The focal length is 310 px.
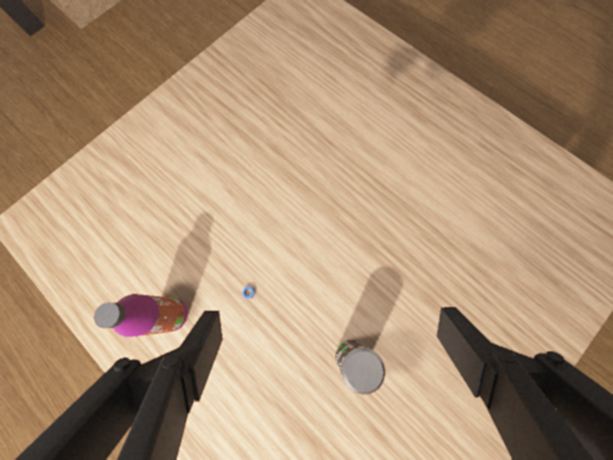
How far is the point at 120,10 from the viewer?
1.675 metres

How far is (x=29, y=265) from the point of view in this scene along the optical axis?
1.811ft

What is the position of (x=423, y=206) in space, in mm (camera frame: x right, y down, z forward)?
(215, -43, 561)

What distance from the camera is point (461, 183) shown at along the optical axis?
0.571m

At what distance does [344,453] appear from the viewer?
46.1 centimetres

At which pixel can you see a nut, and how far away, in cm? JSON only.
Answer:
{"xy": [244, 295], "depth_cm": 51.7}

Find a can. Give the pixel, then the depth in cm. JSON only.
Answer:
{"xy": [359, 367], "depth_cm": 36.9}

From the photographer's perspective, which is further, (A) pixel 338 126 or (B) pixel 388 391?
(A) pixel 338 126

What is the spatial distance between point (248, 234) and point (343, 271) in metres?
0.183

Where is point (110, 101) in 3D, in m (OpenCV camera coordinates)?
(-0.974, -0.640, 1.519)

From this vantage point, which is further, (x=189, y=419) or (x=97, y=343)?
(x=97, y=343)

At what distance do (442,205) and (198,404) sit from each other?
0.536 metres

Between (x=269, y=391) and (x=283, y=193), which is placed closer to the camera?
(x=269, y=391)

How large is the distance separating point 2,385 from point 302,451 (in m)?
1.399

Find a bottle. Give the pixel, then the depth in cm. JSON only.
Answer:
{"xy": [141, 315], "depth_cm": 39.4}

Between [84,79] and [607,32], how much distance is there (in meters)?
2.668

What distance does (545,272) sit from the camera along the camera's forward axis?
0.524 meters

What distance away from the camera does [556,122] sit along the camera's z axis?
55.85 inches

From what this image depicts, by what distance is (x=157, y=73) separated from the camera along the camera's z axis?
155.5 centimetres

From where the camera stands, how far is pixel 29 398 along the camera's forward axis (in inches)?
45.99
